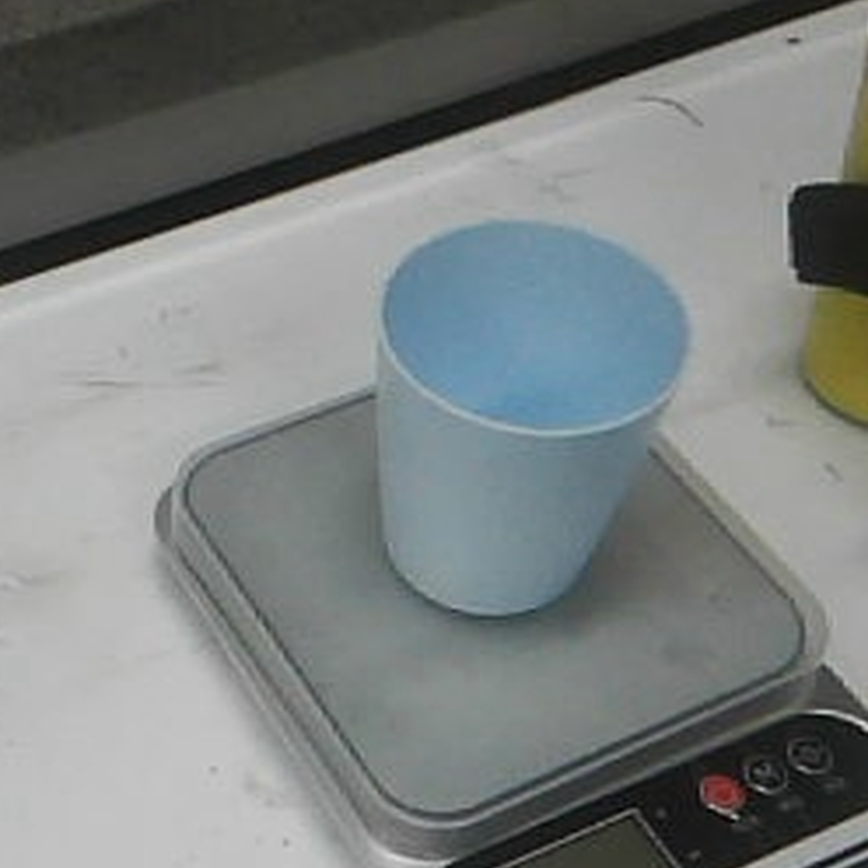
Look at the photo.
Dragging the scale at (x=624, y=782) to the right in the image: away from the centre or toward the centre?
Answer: Away from the centre.
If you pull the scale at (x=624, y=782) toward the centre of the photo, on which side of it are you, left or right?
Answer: Left.
